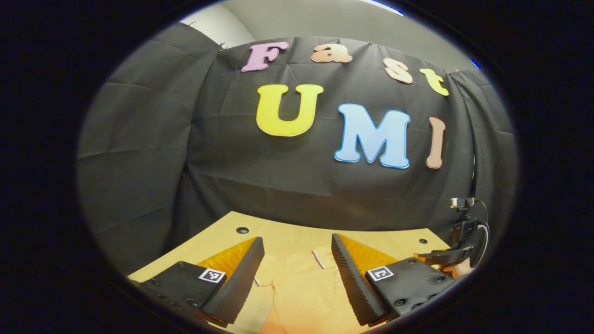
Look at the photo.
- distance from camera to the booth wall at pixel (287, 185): 73 cm
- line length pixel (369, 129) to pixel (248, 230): 79 cm
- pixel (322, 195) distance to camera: 70 cm
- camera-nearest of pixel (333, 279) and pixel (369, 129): pixel (333, 279)
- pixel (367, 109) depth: 65 cm
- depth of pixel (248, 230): 60 cm
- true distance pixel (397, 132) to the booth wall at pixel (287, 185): 65 cm
